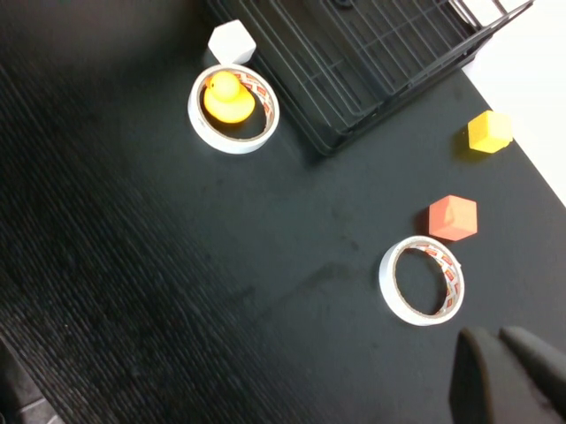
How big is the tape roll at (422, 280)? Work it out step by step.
Physical span: about 9.2 cm
Edge pixels: (410, 236), (432, 324)
Span in pixels = sqrt((432 - 410)^2 + (324 - 236)^2) = 91 px
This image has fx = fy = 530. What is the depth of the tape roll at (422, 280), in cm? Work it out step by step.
Distance = focal length * physical span / span in pixels = 530 * 9.2 / 91 = 53.6 cm
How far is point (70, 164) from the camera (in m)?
0.47
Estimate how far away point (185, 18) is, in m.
0.56
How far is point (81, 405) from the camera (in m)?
0.43
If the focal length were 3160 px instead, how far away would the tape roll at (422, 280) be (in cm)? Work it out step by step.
Distance = focal length * physical span / span in pixels = 3160 * 9.2 / 91 = 319.5 cm
